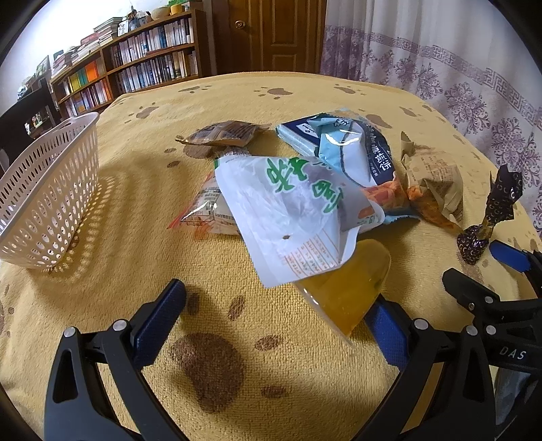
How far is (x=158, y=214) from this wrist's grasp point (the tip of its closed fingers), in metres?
0.094

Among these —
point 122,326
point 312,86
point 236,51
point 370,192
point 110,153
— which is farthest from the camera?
point 236,51

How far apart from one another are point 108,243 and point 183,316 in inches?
3.45

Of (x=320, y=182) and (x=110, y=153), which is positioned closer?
(x=320, y=182)

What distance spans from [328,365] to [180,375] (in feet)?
0.257

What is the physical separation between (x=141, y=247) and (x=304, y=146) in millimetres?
155

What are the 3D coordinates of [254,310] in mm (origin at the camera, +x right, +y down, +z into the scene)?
(-8, 48, 106)

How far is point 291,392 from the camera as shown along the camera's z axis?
3.08 inches

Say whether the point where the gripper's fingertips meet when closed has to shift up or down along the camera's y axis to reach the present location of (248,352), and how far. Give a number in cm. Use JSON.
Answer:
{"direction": "down", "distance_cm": 3.2}

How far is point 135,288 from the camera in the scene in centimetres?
10.8

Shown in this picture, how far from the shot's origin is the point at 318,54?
45.42 inches

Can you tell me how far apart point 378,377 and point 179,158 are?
0.235 metres

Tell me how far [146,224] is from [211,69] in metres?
1.623

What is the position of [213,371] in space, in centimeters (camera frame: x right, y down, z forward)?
(-2.9, 7.7, 8.5)

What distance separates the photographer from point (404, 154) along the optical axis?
0.485 ft

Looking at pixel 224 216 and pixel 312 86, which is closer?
pixel 224 216

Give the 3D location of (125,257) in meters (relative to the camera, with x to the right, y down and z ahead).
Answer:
(-0.102, 0.025, 0.121)

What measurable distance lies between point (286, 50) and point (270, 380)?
1726 millimetres

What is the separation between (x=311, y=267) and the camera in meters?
0.077

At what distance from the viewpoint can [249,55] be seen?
118.7 centimetres

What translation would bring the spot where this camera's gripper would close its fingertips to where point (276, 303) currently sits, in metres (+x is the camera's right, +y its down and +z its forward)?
(0.004, 0.010, -0.022)

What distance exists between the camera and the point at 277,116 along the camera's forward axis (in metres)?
0.240

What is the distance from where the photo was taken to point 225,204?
0.113m

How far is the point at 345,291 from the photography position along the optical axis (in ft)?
0.269

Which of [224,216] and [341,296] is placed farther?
[224,216]

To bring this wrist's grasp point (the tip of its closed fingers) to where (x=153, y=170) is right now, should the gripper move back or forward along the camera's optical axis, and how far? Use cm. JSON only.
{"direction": "forward", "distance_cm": 4.5}

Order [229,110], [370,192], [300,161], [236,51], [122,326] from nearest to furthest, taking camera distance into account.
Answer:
[122,326] → [300,161] → [370,192] → [229,110] → [236,51]
